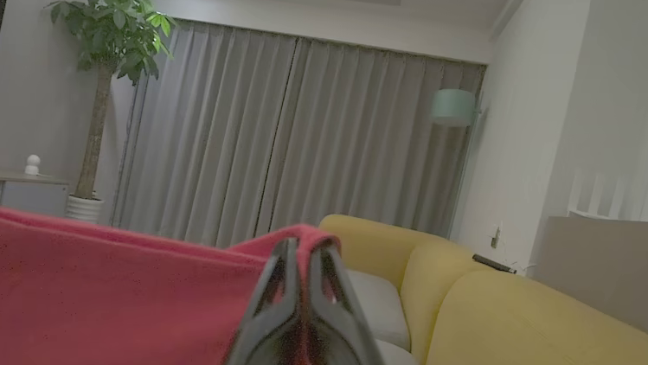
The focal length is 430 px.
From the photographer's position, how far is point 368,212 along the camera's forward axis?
3531mm

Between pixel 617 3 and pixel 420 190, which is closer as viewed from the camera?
pixel 617 3

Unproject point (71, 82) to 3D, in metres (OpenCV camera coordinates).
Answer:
(-1.870, -0.742, 3.095)

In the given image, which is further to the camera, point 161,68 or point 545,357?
point 161,68

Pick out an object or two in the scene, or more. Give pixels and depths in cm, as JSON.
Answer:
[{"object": "potted plant", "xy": [110, 43], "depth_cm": 298.8}]

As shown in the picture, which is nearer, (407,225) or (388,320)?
(388,320)

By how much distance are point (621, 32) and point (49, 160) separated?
337.9 centimetres

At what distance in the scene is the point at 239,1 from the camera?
3771mm

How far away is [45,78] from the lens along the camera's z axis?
9.395 feet

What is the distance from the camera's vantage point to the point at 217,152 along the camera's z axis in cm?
374.3

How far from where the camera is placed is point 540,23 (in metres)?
2.22

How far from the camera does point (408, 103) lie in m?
3.56

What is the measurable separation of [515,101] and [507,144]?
25.8cm

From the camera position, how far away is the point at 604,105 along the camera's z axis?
156.3cm

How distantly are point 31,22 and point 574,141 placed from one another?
3118 millimetres

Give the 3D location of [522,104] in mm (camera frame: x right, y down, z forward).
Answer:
(988, -387, 2207)

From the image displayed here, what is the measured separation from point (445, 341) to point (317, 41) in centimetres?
302.4

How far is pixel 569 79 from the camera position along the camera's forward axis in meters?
1.63
